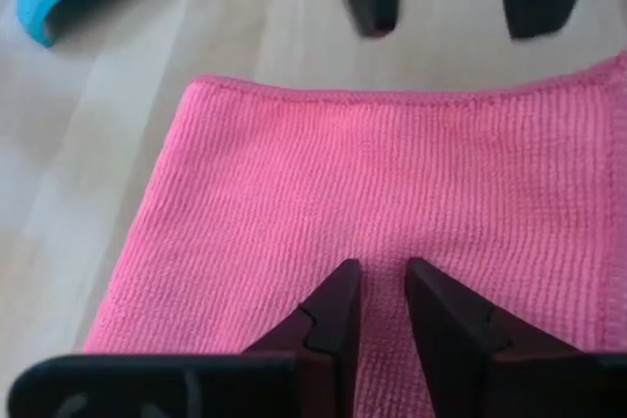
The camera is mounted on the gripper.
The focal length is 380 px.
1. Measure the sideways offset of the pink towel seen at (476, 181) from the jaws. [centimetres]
Around 2.8 centimetres to the right.
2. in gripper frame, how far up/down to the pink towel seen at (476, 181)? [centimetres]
You'd move 2.5 centimetres up.
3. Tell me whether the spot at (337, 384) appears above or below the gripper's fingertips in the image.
The spot at (337, 384) appears below the gripper's fingertips in the image.
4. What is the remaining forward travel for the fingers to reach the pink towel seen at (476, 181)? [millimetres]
It's 16 millimetres.
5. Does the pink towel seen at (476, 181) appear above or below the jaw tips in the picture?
In the picture, the pink towel seen at (476, 181) is above the jaw tips.
